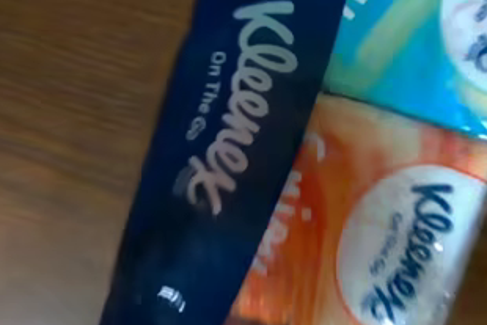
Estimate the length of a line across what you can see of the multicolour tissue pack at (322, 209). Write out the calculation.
Physical size ≈ 7.1 cm
Edge pixels: (149, 150), (466, 259)
Size in pixels = √((466 - 149)² + (259 - 150)²) = 335 px
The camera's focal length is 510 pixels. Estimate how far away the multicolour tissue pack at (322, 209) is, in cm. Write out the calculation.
Depth = focal length × physical size / size in pixels = 510 × 7.1 / 335 = 10.8 cm
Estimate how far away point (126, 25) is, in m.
0.167
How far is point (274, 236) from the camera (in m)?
0.105
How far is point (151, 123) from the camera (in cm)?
16.7
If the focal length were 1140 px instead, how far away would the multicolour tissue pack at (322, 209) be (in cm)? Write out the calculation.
Depth = focal length × physical size / size in pixels = 1140 × 7.1 / 335 = 24.2 cm
